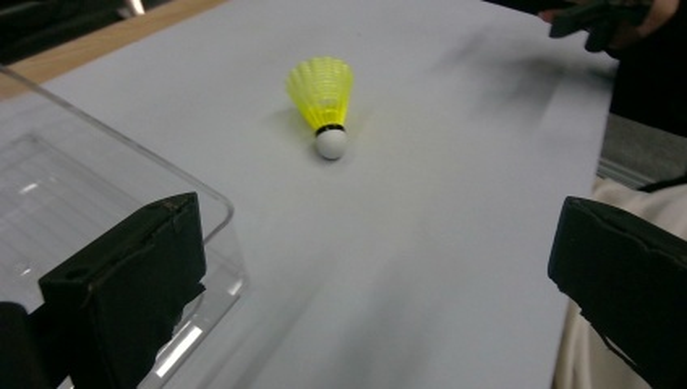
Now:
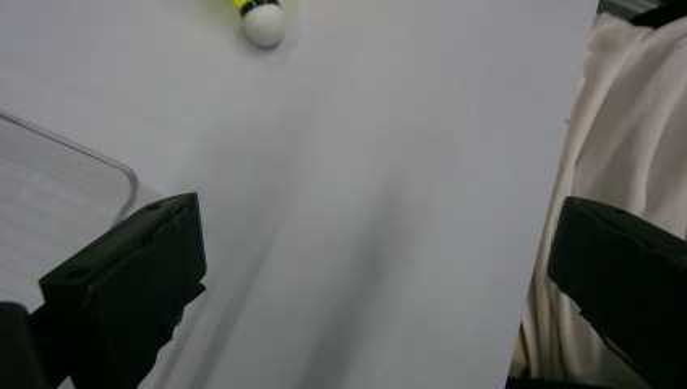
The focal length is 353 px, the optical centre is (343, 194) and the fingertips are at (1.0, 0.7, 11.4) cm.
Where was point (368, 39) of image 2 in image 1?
[409, 166]
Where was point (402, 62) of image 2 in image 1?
[434, 185]
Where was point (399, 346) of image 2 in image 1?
out of view
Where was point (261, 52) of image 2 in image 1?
[325, 162]
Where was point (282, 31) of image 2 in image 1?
[344, 150]
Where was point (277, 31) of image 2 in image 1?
[340, 149]
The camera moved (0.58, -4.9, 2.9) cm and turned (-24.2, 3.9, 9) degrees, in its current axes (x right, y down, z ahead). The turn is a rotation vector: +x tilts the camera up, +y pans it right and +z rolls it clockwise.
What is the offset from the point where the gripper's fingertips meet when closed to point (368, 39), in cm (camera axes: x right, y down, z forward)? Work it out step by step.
In image 1: (409, 166)
Lens distortion: small
Corrected for the turn = (409, 166) rotated by (24.2, -3.9, -9) degrees = (373, -8)
Parallax in y = -8 - 39 = -47 px
Pixels from centre = -8 - 194 = -202 px
Depth = (focal length · move down - pixels from centre · move ahead) / parallax = (353 · (-4.9) - (-202) · 2.9) / (-47) = (-1729.7 - (-585.8)) / (-47) = -1143.9 / (-47) = 24.3 cm
Right of the camera = (x - centre x) · depth / focal length = (368 - 343) · 24.3 / 353 = 1.7 cm
Down from the camera = (y - centre y) · depth / focal length = (39 - 194) · 24.3 / 353 = -10.7 cm
Offset = (right, down, depth) - fingertips = (1.7, -10.7, 24.3) - (1.0, 0.7, 11.4) = (0.7, -11.4, 12.9) cm
If I closed now, would that point be between the fingertips? no
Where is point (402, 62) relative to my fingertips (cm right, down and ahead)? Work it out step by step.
In image 1: (434, 185)
Lens distortion: small
Corrected for the turn = (434, 185) rotated by (24.2, -3.9, -9) degrees = (402, 12)
Parallax in y = 12 - 62 = -50 px
Pixels from centre = 12 - 194 = -182 px
Depth = (focal length · move down - pixels from centre · move ahead) / parallax = (353 · (-4.9) - (-182) · 2.9) / (-50) = (-1729.7 - (-527.8)) / (-50) = -1201.9 / (-50) = 24.0 cm
Right of the camera = (x - centre x) · depth / focal length = (402 - 343) · 24.0 / 353 = 4.0 cm
Down from the camera = (y - centre y) · depth / focal length = (62 - 194) · 24.0 / 353 = -9.0 cm
Offset = (right, down, depth) - fingertips = (4.0, -9.0, 24.0) - (1.0, 0.7, 11.4) = (3.0, -9.7, 12.6) cm
If I closed now, would that point be between the fingertips? no
